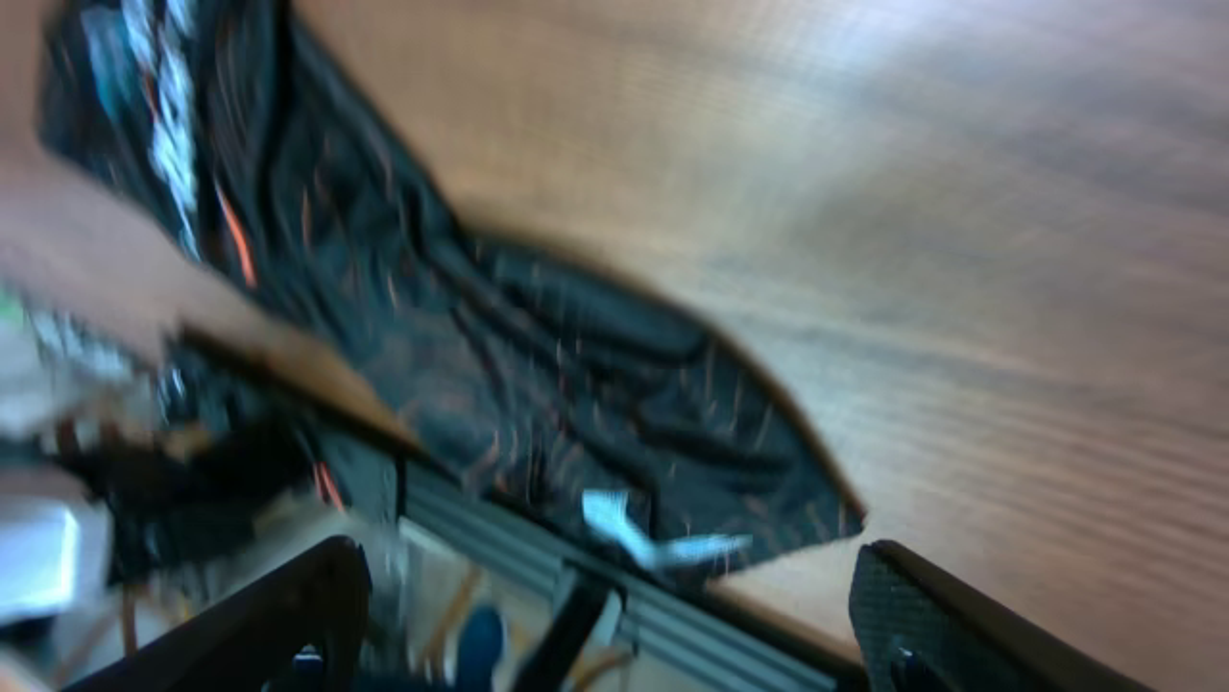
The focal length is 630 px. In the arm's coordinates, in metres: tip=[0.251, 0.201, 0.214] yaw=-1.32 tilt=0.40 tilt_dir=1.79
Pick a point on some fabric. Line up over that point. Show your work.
Fabric: at (565, 391)
Where the gripper would land: (803, 238)
Error right in the image ~ -0.117 m
Error up in the image ~ -0.097 m
Image right, in the arm's axes = (cos(yaw), sin(yaw)) = (cos(-1.32), sin(-1.32)) = (0.248, -0.969)
Image up, in the arm's axes = (-sin(yaw), cos(yaw)) = (0.969, 0.248)
Move = error right * image right + error up * image up = -0.117 * (0.248, -0.969) + (-0.097) * (0.969, 0.248) = (-0.123, 0.089) m
Goal = tip + move = (0.251, 0.201) + (-0.123, 0.089) = (0.128, 0.290) m
Distance to move = sqrt((-0.123)**2 + 0.089**2) = 0.152 m
Lined up already (within 0.02 m)? 0.152 >= 0.02, so no
